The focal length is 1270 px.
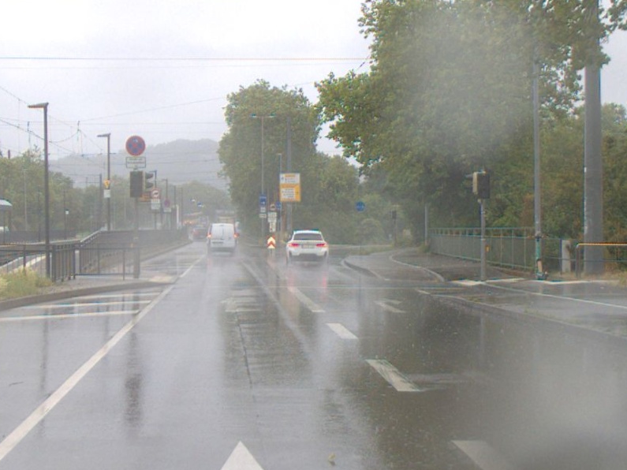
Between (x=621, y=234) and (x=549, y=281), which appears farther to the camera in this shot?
(x=621, y=234)

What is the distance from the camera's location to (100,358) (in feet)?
50.3

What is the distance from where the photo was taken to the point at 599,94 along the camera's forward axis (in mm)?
34380

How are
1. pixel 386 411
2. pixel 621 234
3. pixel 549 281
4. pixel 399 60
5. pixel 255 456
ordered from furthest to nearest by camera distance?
pixel 399 60 > pixel 621 234 > pixel 549 281 > pixel 386 411 > pixel 255 456

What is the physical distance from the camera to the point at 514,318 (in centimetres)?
2281

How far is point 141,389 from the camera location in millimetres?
37758

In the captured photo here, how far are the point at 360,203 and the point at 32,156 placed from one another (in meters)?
39.2

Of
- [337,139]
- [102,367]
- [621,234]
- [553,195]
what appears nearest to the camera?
[102,367]

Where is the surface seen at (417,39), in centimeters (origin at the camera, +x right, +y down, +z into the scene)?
(522, -938, 6425)

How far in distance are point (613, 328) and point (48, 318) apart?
935 centimetres

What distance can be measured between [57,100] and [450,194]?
33.1 meters

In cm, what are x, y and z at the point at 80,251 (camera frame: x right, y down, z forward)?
(-657, 44, 3571)

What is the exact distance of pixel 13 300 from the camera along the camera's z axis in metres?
24.1

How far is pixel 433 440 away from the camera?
972cm

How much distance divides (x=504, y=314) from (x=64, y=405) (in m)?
13.6

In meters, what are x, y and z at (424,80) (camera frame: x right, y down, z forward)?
(5.64, -7.45, 64.85)

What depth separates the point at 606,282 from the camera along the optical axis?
31.2 meters

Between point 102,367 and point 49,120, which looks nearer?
point 102,367

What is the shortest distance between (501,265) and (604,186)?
6.40 m

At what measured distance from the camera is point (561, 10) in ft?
60.7

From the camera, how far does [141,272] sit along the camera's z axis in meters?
35.9

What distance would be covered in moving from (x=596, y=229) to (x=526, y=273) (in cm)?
451

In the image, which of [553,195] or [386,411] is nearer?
[386,411]
